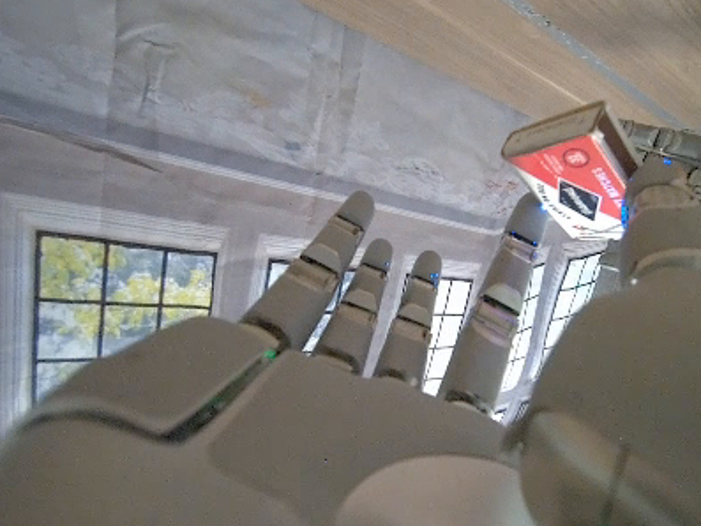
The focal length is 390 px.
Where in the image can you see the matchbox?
(572, 170)

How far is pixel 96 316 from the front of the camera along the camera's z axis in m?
0.504

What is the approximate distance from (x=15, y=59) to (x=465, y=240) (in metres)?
0.606

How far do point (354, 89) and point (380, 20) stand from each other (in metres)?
0.097

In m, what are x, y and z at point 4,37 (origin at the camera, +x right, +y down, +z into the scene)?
(-0.297, -0.181, 0.421)

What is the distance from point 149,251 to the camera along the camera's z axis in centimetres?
50.4

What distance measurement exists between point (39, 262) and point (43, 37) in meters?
0.198

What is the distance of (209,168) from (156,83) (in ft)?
0.294

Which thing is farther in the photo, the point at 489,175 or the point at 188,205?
the point at 489,175

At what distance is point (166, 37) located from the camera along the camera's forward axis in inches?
18.52

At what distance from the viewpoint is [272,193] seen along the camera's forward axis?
545 mm

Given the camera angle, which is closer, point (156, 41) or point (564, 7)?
point (564, 7)

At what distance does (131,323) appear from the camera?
0.520m

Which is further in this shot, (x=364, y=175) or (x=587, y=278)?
(x=587, y=278)

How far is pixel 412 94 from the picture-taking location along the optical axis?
0.606 meters

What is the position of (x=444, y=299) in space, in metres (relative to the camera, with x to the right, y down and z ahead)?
(0.182, 0.064, 0.731)

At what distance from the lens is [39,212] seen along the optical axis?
46.0 cm

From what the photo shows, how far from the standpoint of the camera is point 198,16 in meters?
0.478
